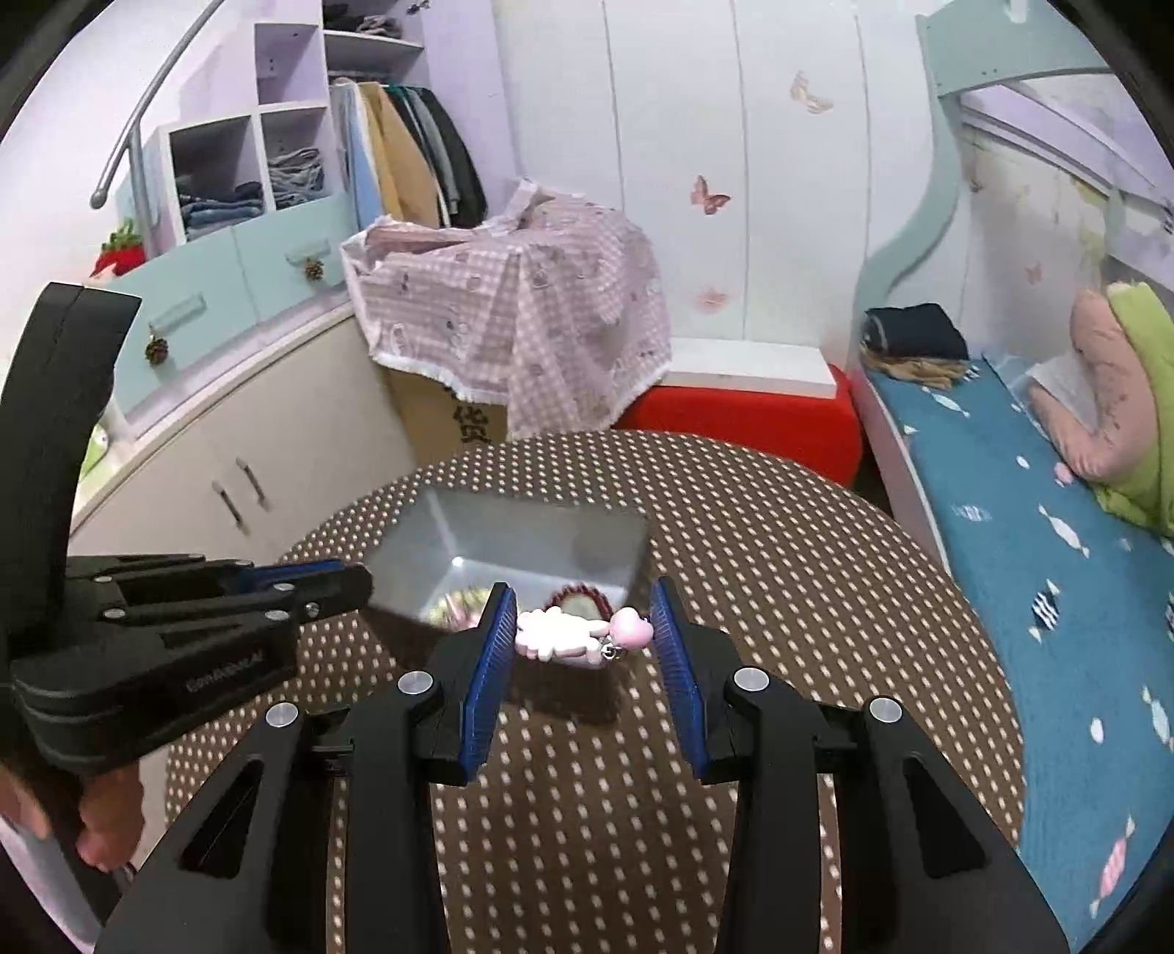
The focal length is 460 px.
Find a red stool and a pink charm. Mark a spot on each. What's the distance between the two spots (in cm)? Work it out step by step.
Red stool: at (813, 432), depth ≈ 120.2 cm
Pink charm: at (629, 630), depth ≈ 12.0 cm
Offset across the image ≈ 70.5 cm
Depth offset = 120.2 - 12.0 = 108.2 cm
Total distance = √(offset across the image² + depth offset²) = √(70.5² + 108.2²) = 129.1 cm
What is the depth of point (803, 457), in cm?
125.4
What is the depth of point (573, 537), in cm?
26.9
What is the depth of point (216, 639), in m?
0.08
